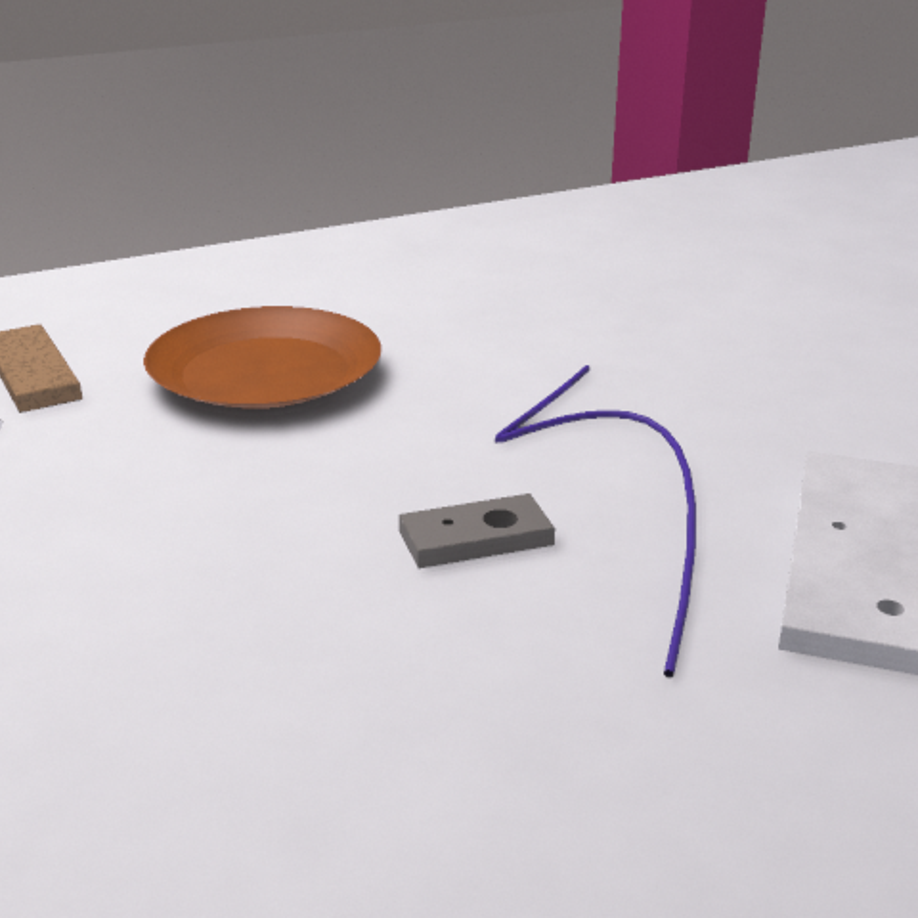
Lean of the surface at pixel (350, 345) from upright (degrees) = 60
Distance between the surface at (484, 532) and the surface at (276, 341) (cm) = 25
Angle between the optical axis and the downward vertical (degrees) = 61
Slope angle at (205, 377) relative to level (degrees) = 0
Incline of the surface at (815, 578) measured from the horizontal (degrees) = 0
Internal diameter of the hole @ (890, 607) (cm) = 1
